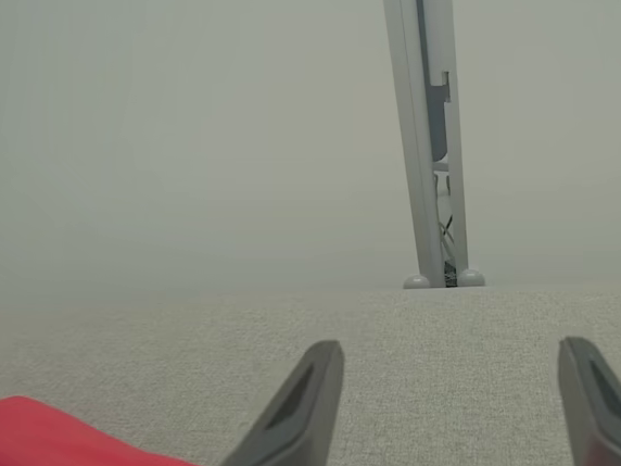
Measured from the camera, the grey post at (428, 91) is 66 cm away.
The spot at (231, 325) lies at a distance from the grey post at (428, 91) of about 39 cm.
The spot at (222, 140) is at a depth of 75 cm.
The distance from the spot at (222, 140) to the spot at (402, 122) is 23 cm.
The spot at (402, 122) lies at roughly 68 cm from the camera.
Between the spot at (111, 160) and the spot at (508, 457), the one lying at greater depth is the spot at (111, 160).
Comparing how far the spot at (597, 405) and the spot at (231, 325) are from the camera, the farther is the spot at (231, 325).
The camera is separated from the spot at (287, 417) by 9 cm.
